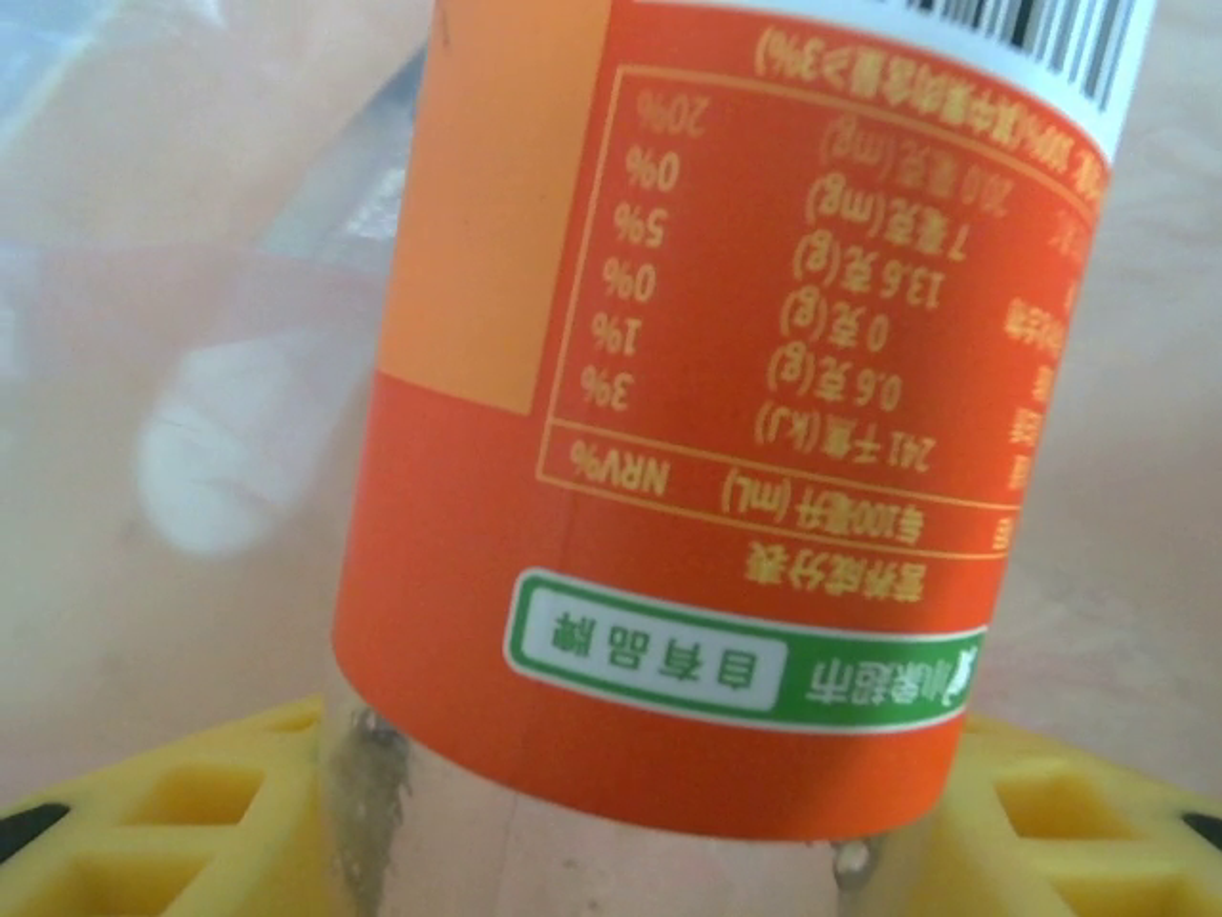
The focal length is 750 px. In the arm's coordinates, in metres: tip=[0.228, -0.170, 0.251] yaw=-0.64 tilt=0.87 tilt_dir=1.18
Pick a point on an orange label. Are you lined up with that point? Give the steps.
Orange label: pixel (676, 591)
Spot straight below the gripper: (618, 727)
Gap right in the image ≈ 0.016 m
Gap up in the image ≈ 0.008 m
Image right, in the arm's axes = (cos(yaw), sin(yaw)) = (cos(-0.64), sin(-0.64)) = (0.802, -0.597)
Image up, in the arm's axes = (-sin(yaw), cos(yaw)) = (0.597, 0.802)
Move = gap right × image right + gap up × image up = 0.016 × (0.802, -0.597) + 0.008 × (0.597, 0.802) = (0.018, -0.003) m
New position = tip + move = (0.228, -0.170) + (0.018, -0.003) = (0.246, -0.173) m
Length of the move = √(0.018² + (-0.003)²) = 0.018 m
Lined up (within 0.02 m)? 0.018 < 0.02, so yes
